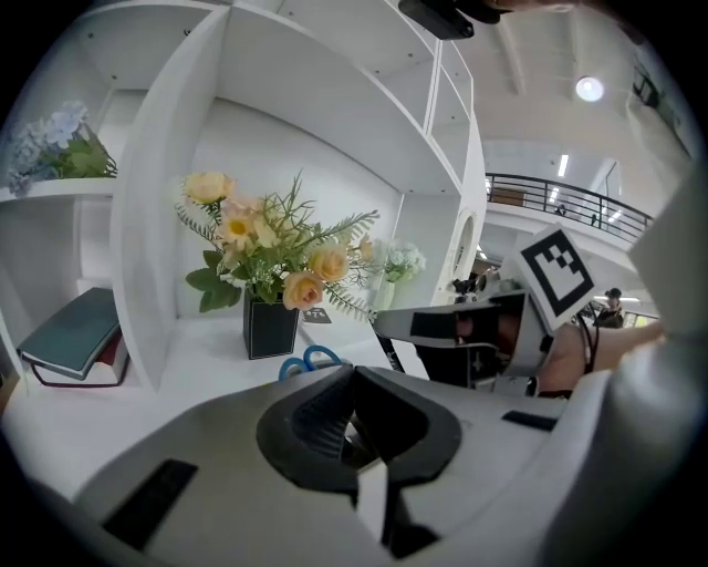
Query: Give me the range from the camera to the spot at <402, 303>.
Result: 64.5cm.
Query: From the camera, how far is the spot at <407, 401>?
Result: 6.0cm.
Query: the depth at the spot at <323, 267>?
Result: 14.4cm.
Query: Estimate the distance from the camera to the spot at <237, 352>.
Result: 26.5cm.
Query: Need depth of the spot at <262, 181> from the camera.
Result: 33.5cm.
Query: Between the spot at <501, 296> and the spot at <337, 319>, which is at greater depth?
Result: The spot at <337, 319>.
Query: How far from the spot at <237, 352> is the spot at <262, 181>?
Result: 38.4cm.
